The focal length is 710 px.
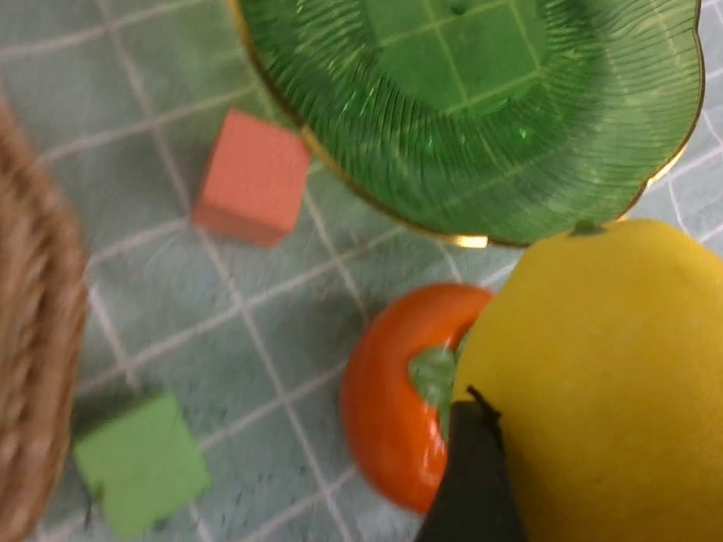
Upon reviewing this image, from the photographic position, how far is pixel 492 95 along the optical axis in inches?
14.28

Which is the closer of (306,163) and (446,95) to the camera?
(306,163)

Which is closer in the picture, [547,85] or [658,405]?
[658,405]

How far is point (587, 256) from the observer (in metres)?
0.116

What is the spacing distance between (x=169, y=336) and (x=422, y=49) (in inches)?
7.29

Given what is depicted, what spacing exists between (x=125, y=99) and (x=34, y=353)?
16.6 centimetres

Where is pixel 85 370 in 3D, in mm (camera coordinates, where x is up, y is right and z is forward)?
(-38, -104, 273)

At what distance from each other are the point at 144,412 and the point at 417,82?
202 mm

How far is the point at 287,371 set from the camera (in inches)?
11.83

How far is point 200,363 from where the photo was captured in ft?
0.947

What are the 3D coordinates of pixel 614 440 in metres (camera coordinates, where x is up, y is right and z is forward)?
(-0.024, 0.035, 0.098)

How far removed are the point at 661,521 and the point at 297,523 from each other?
220 mm

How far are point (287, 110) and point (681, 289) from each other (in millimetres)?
201

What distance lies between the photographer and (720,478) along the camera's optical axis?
0.305 ft

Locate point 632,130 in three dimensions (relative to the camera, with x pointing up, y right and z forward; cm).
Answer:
(7.3, 14.1, 36.5)

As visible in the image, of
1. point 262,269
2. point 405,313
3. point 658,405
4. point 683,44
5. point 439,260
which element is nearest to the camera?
point 658,405

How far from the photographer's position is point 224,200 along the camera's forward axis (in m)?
0.270

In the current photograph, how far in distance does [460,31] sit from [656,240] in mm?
273

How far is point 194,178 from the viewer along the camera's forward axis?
30.0cm

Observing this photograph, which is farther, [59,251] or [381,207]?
[381,207]

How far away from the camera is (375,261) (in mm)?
325

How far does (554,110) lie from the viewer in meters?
0.371

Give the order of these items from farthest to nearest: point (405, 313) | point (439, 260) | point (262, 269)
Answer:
1. point (439, 260)
2. point (262, 269)
3. point (405, 313)
